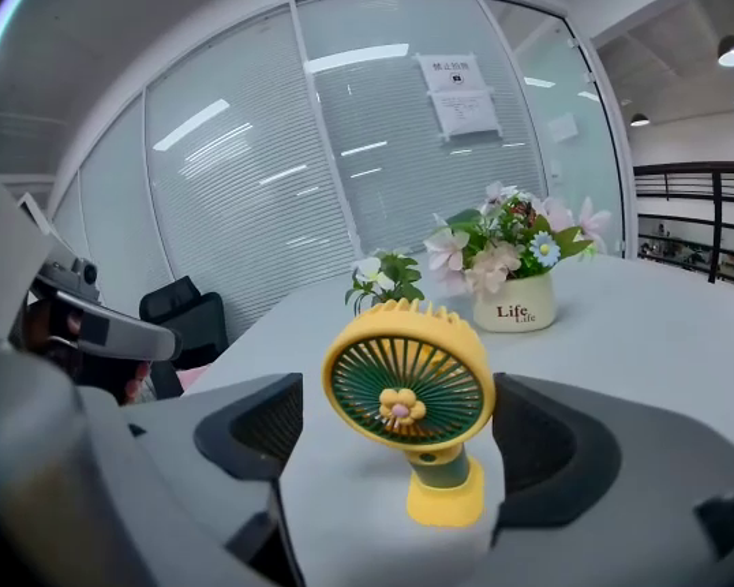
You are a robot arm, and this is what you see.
Operator: Quick one: depth of the point at (319, 284) in centimetres? Answer in a sentence.
Robot: Its depth is about 94.4 cm.
Operator: At what distance from the camera does the point at (557, 279) appear in centimetres? Tell me briefly.
Robot: 29.6 cm.
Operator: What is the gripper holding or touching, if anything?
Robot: Nothing clearly; a yellow fan is between its jaws.
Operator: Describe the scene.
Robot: A wide-angle view from a gripper shows a white table with a small yellow and green fan standing between the gripper's jaws. Behind it are artificial-looking flowers in a pale pot and a smaller plant. Glass partitions, a black office chair and a railing are in the background.
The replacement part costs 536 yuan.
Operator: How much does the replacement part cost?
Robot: 536 yuan
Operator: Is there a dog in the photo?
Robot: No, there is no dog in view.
Operator: please estimate depth for the fan near (411, 400)
Report lengths in centimetres. Tell me briefly.
Robot: 6.5 cm.
